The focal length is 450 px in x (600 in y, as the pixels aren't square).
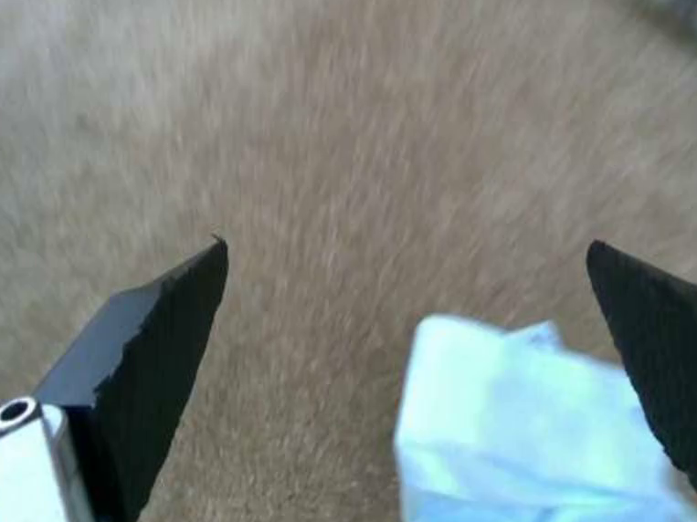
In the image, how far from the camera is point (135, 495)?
8.3 centimetres

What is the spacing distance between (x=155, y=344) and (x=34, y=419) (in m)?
0.02

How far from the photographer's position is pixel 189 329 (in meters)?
0.11

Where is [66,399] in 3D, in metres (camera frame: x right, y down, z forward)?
(-0.046, 0.017, 0.076)

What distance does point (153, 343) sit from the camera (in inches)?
3.62

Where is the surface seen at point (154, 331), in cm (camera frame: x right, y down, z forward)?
(-3.9, 1.1, 9.3)

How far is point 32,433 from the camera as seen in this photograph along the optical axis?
7.2 centimetres

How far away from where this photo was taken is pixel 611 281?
110mm

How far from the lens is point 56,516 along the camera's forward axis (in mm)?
63

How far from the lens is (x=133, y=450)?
8.4 cm

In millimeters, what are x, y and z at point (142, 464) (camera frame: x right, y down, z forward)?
(-39, 29, 86)

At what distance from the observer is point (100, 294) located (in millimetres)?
276

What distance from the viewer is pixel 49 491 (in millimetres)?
65
